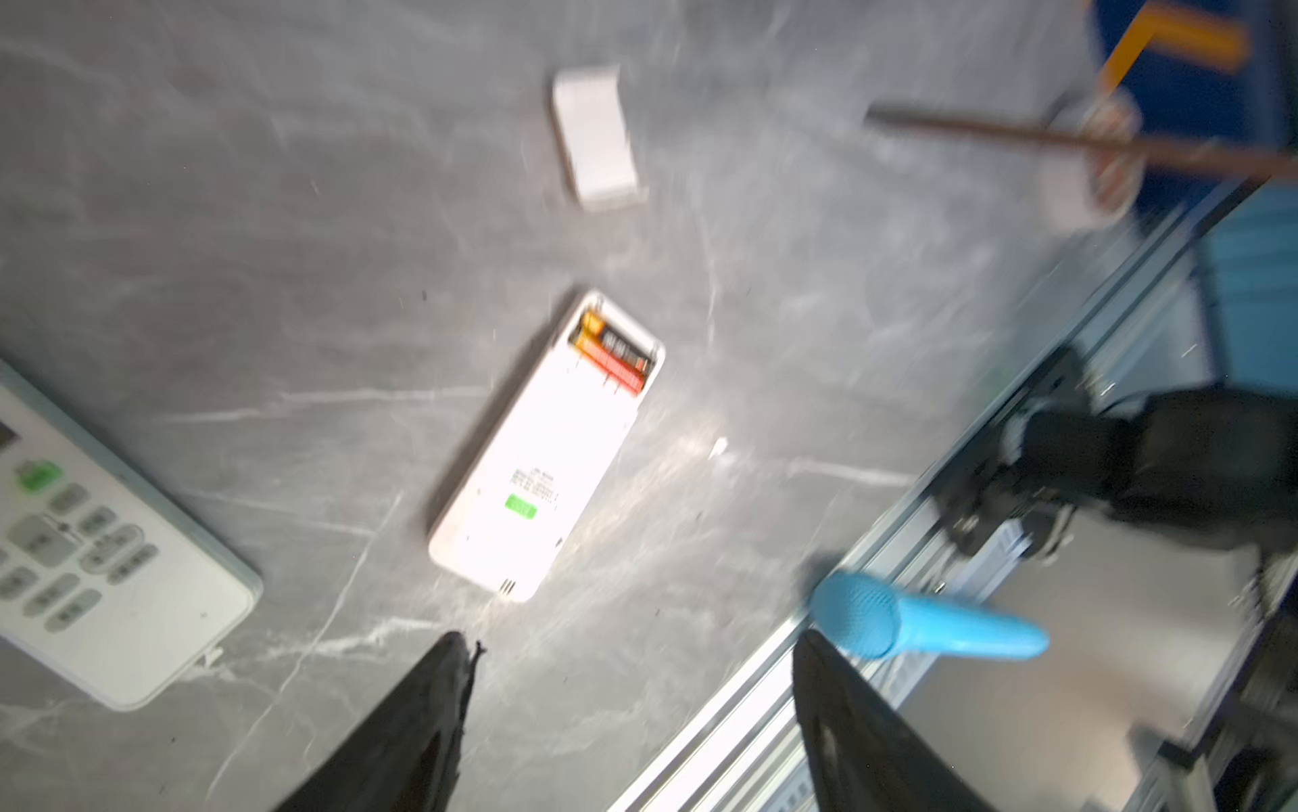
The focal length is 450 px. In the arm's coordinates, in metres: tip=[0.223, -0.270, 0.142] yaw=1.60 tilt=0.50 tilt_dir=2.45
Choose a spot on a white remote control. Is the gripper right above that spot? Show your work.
White remote control: pixel (124, 590)
Going straight down, the gripper lands at: (534, 487)
Offset right in the image ≈ -0.147 m
Offset up in the image ≈ -0.021 m
Image right, in the arm's axes = (cos(yaw), sin(yaw)) = (cos(1.60), sin(1.60)) = (-0.029, 1.000)
Image up, in the arm's axes = (-sin(yaw), cos(yaw)) = (-1.000, -0.029)
Move = offset right × image right + offset up × image up = -0.147 × (-0.029, 1.000) + (-0.021) × (-1.000, -0.029) = (0.025, -0.146) m
Target = tip + move = (0.223, -0.270) + (0.025, -0.146) = (0.248, -0.416) m
Distance to move = √(0.025² + (-0.146)²) = 0.148 m
Lined up (within 0.02 m)? 0.148 ≥ 0.02, so no
